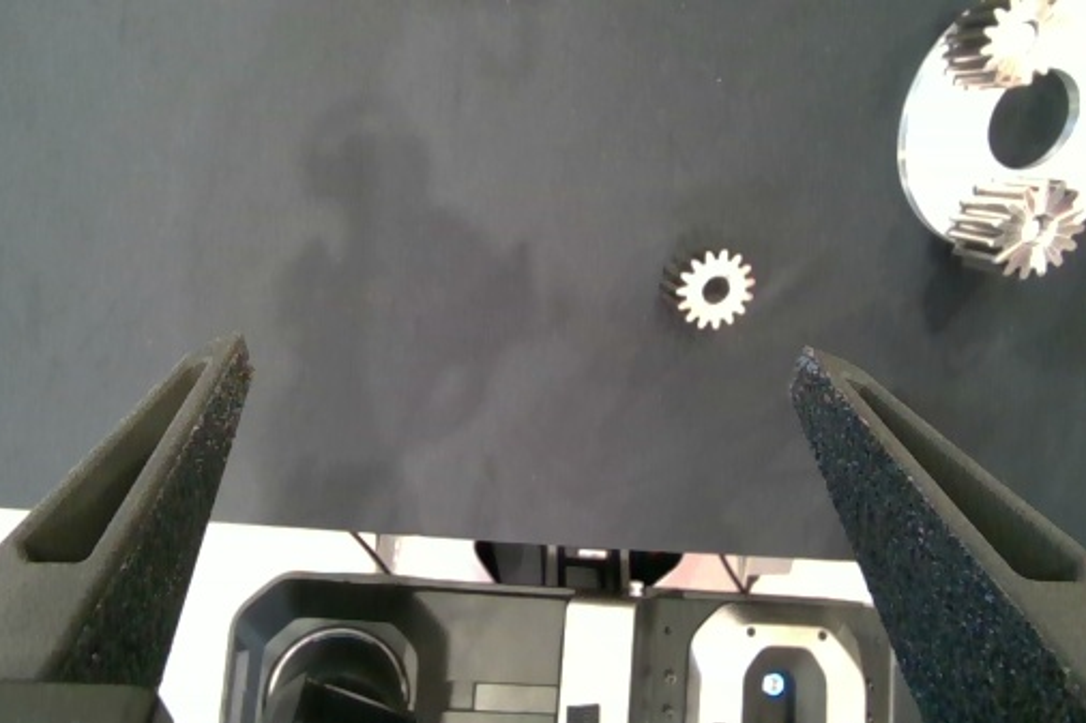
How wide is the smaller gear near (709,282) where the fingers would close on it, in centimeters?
4.4 centimetres

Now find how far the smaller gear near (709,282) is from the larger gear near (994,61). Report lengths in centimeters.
16.2 centimetres

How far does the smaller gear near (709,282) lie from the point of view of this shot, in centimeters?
37.3 centimetres

